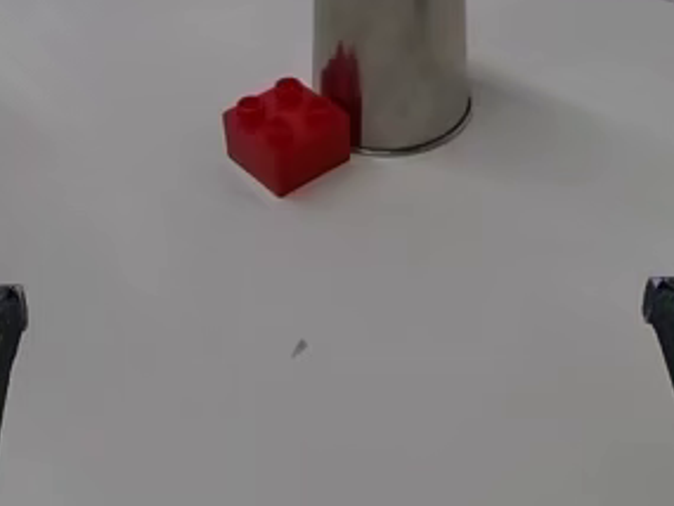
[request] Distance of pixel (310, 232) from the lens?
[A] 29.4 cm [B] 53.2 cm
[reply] A
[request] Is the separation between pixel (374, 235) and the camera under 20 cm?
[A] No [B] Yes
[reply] A
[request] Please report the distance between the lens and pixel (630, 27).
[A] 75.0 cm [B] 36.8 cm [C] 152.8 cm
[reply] B
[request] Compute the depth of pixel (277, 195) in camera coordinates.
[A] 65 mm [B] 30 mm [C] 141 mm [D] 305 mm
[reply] D
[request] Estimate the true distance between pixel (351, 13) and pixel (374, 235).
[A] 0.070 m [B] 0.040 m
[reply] A
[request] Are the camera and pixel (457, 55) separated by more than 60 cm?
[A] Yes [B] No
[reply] B
